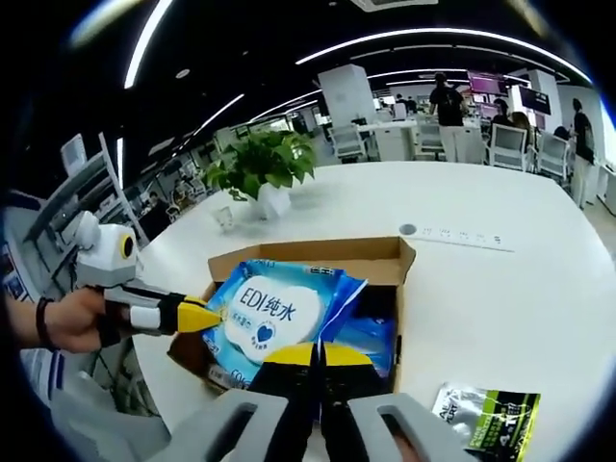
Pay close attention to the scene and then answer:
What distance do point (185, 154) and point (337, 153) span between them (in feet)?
14.81

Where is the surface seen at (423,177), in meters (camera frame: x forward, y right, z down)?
(0.644, 0.388, -0.258)

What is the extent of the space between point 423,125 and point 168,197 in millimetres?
6052

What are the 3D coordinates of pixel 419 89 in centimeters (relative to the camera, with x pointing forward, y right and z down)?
(397.2, 292.4, -453.0)

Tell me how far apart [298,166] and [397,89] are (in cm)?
614.0

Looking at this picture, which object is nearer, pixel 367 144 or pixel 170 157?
pixel 367 144

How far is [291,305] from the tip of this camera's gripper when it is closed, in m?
0.04

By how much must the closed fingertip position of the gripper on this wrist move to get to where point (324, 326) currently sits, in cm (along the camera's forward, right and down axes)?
(-1.0, -0.7, -0.7)

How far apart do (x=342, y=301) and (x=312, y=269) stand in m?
0.04

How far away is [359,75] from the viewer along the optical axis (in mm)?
3751

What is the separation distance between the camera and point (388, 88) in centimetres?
430.8

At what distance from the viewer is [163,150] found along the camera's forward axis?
4.02 metres

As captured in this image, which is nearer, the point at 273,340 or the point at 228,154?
the point at 273,340

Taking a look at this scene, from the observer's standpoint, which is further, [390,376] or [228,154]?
[228,154]

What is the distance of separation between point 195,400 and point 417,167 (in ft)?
3.28

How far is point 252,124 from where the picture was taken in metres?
5.03

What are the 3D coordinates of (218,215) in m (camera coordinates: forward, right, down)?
(0.697, -0.369, -0.123)

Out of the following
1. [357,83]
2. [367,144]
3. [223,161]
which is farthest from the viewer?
[357,83]

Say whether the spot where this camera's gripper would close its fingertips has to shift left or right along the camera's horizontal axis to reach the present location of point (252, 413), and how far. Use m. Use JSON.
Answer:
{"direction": "left", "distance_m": 0.033}

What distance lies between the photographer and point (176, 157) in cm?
436.5

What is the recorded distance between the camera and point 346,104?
4.22 metres

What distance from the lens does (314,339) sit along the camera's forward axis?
12.6 cm

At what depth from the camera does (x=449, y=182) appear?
56.3 cm

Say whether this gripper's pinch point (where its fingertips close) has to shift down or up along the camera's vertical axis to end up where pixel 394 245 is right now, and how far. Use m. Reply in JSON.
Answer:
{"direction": "up", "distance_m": 0.059}

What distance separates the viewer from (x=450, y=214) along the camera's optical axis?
42.2 cm

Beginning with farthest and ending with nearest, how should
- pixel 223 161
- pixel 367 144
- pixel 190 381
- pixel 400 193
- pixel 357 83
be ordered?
pixel 357 83 → pixel 367 144 → pixel 400 193 → pixel 223 161 → pixel 190 381

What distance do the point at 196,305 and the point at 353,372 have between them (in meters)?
0.19
